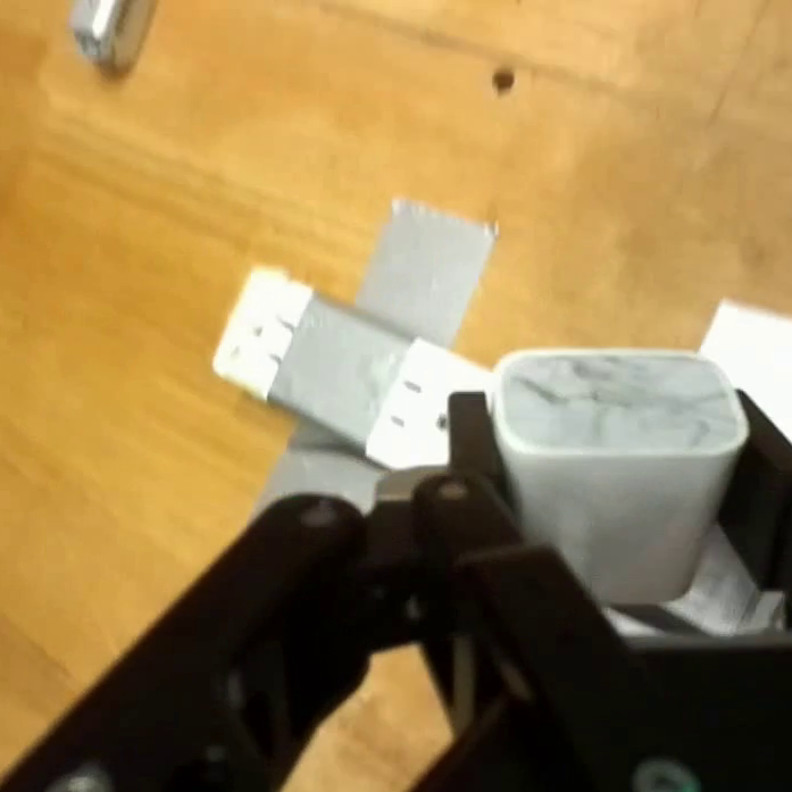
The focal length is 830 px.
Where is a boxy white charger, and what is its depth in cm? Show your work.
Position in the image: (619, 511)
Edges: (618, 349), (618, 607)
Apparent span = 607 - 349 = 258 px
True span ≈ 5.0 cm
Distance = focal length · true span / apparent span = 830 · 5.0 / 258 = 16.1 cm
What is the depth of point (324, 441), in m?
0.335
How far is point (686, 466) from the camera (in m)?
0.141
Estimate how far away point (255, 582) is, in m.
0.102
